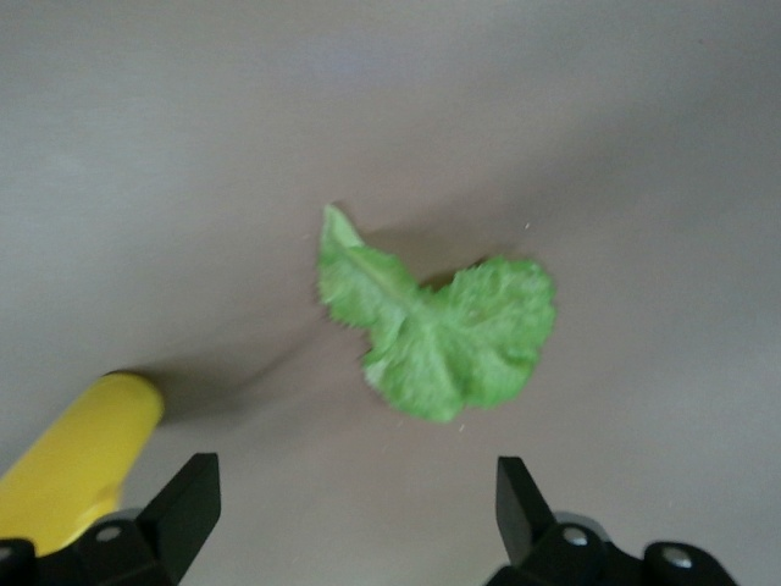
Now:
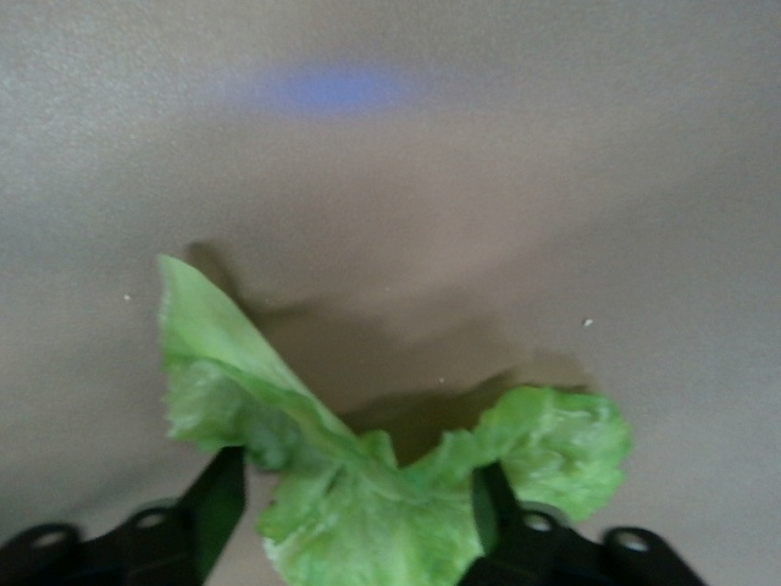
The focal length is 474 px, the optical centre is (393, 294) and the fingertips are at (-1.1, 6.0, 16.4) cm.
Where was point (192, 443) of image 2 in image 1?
[330, 315]
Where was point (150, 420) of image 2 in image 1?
[309, 306]
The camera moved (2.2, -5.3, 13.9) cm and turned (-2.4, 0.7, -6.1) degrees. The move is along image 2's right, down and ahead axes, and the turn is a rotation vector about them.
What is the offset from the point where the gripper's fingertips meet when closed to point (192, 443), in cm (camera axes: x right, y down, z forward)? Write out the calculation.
Match in image 1: (330, 315)
Lens distortion: small
Without the rotation = (330, 315) rotated by (2.4, -0.7, 6.1) degrees = (323, 288)
Parallax in y = 288 − 443 = -155 px
Pixels from centre = 288 − 294 = -6 px
Depth = (focal length × move down − pixels from centre × move ahead) ÷ parallax = (474 × (-5.3) − (-6) × 13.9) ÷ (-155) = (-2512.2 − (-83.4)) ÷ (-155) = -2428.8 ÷ (-155) = 15.7 cm
Right of the camera = (x − centre x) × depth ÷ focal length = (192 − 393) × 15.7 ÷ 474 = -6.7 cm
Down from the camera = (y − centre y) × depth ÷ focal length = (443 − 294) × 15.7 ÷ 474 = 4.9 cm
Offset = (right, down, depth) − fingertips = (-6.7, 4.9, 15.7) − (-1.1, 6.0, 16.4) = (-5.6, -1.1, -0.7) cm
Is that point where the fingertips would close? no
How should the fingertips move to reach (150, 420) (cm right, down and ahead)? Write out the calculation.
Match in image 1: (309, 306)
Lens distortion: small
Without the rotation = (309, 306) rotated by (2.4, -0.7, 6.1) degrees = (303, 277)
Parallax in x = 303 − 150 = 153 px
Pixels from centre = 303 − 393 = -90 px
Depth = (focal length × move right − pixels from centre × move ahead) ÷ parallax = (474 × 2.2 − (-90) × 13.9) ÷ 153 = (1042.8 − (-1251)) ÷ 153 = 2293.8 ÷ 153 = 15.0 cm
Right of the camera = (x − centre x) × depth ÷ focal length = (150 − 393) × 15.0 ÷ 474 = -7.7 cm
Down from the camera = (y − centre y) × depth ÷ focal length = (420 − 294) × 15.0 ÷ 474 = 4.0 cm
Offset = (right, down, depth) − fingertips = (-7.7, 4.0, 15.0) − (-1.1, 6.0, 16.4) = (-6.6, -2.0, -1.4) cm
Is that point where the fingertips would close? no
